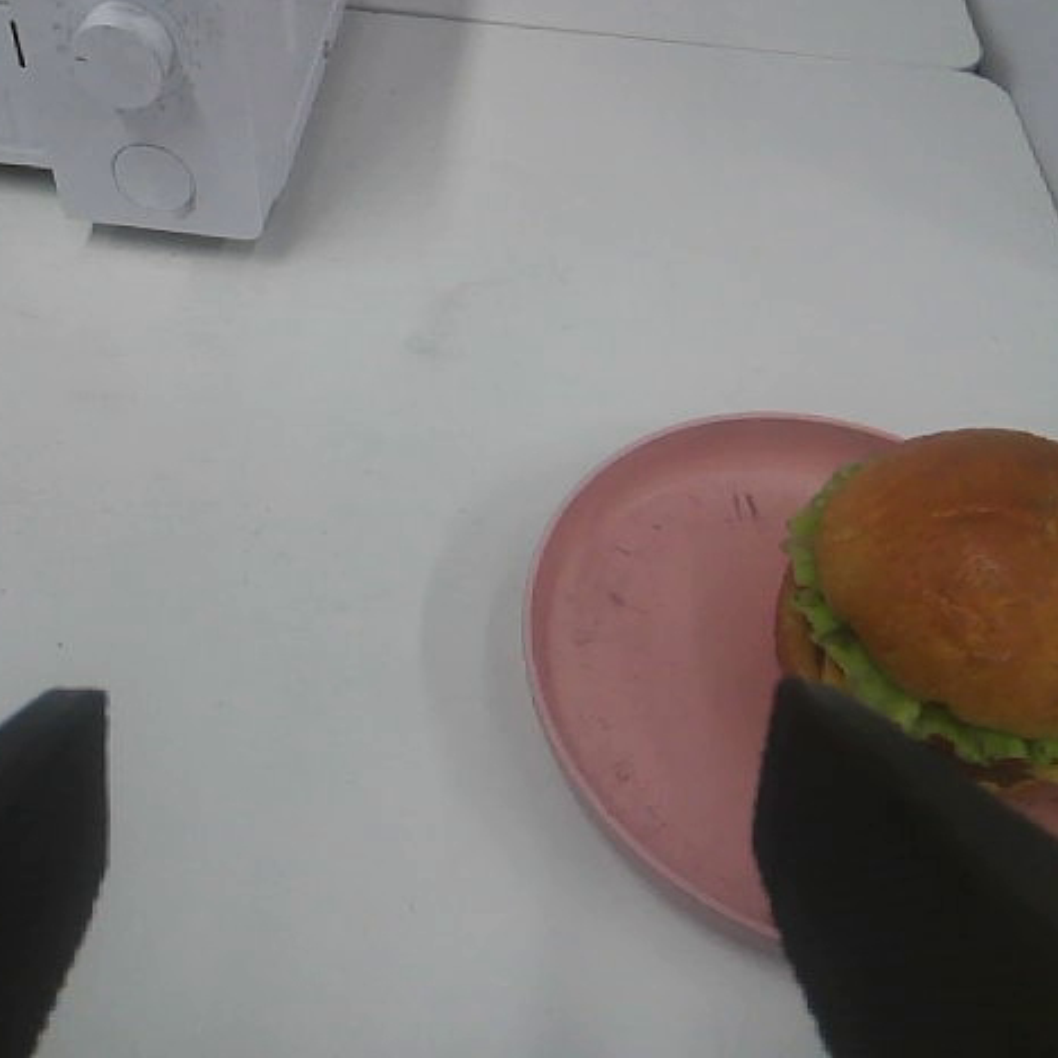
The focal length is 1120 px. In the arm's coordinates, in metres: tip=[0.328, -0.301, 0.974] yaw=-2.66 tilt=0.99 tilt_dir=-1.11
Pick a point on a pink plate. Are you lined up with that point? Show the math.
Pink plate: at (659, 628)
Spot straight below the gripper: below the picture
Gap right in the picture ≈ 0.099 m
Gap up in the picture ≈ 0.148 m
Picture right, in the arm's axes = (cos(yaw), sin(yaw)) = (cos(-2.66), sin(-2.66)) = (-0.886, -0.463)
Picture up, in the arm's axes = (-sin(yaw), cos(yaw)) = (0.463, -0.886)
Move = gap right × picture right + gap up × picture up = 0.099 × (-0.886, -0.463) + 0.148 × (0.463, -0.886) = (-0.019, -0.177) m
Goal = tip + move = (0.328, -0.301) + (-0.019, -0.177) = (0.309, -0.478) m
Distance to move = √((-0.019)² + (-0.177)²) = 0.178 m
Lined up (within 0.02 m)? 0.178 ≥ 0.02, so no
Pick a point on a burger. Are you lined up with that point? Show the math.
Burger: at (975, 596)
Spot straight below the gripper: below the picture
Gap right in the picture ≈ 0.163 m
Gap up in the picture ≈ 0.112 m
Picture right, in the arm's axes = (cos(yaw), sin(yaw)) = (cos(-2.66), sin(-2.66)) = (-0.886, -0.463)
Picture up, in the arm's axes = (-sin(yaw), cos(yaw)) = (0.463, -0.886)
Move = gap right × picture right + gap up × picture up = 0.163 × (-0.886, -0.463) + 0.112 × (0.463, -0.886) = (-0.093, -0.175) m
Goal = tip + move = (0.328, -0.301) + (-0.093, -0.175) = (0.235, -0.476) m
Distance to move = √((-0.093)² + (-0.175)²) = 0.198 m
Lined up (within 0.02 m)? 0.198 ≥ 0.02, so no
